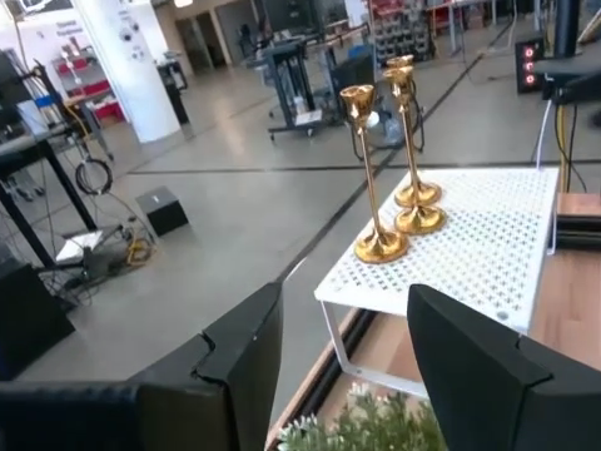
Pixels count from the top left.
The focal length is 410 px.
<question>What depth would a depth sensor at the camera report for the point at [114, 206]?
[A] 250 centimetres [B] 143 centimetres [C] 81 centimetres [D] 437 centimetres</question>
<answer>D</answer>
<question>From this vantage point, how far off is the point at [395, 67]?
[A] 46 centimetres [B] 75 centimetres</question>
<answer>A</answer>
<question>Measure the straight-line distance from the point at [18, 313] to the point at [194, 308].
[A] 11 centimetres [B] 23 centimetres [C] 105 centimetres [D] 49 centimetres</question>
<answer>C</answer>
